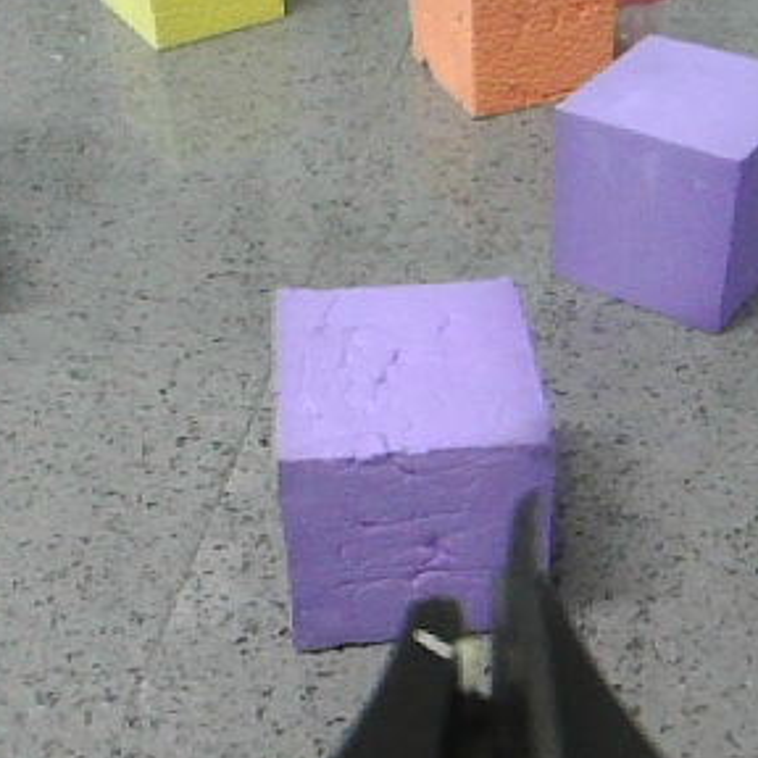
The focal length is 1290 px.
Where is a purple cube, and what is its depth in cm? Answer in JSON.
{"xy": [685, 146], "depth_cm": 35.9}
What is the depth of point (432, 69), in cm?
52.3
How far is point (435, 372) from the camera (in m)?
0.284
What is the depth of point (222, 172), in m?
0.469
